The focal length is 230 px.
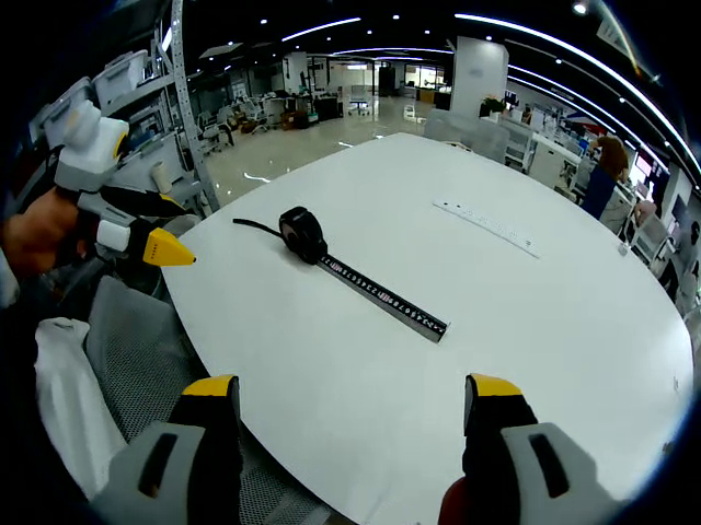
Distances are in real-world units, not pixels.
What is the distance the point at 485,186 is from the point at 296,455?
80.2cm

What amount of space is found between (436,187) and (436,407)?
0.548 meters

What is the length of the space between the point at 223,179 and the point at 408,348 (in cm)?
317.0

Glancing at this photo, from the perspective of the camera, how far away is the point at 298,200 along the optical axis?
546mm

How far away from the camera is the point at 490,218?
49.8cm

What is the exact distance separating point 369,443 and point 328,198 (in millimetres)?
509

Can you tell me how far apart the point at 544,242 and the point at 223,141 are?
16.502ft

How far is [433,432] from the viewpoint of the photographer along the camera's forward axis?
212 mm

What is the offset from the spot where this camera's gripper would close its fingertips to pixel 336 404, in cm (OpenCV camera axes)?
(-2.6, 9.7, 11.6)

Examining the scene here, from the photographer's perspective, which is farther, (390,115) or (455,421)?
(390,115)

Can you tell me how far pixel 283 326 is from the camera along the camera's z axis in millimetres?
314

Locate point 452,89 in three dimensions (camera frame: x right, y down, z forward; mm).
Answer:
(2305, -4310, 3893)

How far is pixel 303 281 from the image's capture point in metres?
0.371

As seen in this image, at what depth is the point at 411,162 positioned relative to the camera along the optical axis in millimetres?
720

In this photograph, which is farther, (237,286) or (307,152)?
(307,152)

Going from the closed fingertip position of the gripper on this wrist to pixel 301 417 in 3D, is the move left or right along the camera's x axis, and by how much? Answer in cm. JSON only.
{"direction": "left", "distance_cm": 6.8}

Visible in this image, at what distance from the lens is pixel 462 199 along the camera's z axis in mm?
552

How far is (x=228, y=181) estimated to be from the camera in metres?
2.495

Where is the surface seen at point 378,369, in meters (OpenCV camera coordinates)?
(0.028, 0.124, 0.272)

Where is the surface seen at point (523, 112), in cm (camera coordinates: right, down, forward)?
(383.8, -364.0, 331.7)

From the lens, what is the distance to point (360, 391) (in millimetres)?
253

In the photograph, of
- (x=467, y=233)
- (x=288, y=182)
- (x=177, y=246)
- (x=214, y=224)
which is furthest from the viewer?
(x=288, y=182)

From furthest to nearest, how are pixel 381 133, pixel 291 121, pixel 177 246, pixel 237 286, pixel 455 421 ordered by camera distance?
pixel 291 121, pixel 381 133, pixel 237 286, pixel 455 421, pixel 177 246

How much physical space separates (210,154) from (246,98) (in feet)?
6.439

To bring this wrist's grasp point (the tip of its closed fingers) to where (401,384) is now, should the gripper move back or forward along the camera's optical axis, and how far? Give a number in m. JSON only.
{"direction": "forward", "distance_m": 0.131}

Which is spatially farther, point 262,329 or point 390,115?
point 390,115

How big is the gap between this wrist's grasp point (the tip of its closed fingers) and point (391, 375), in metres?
0.161
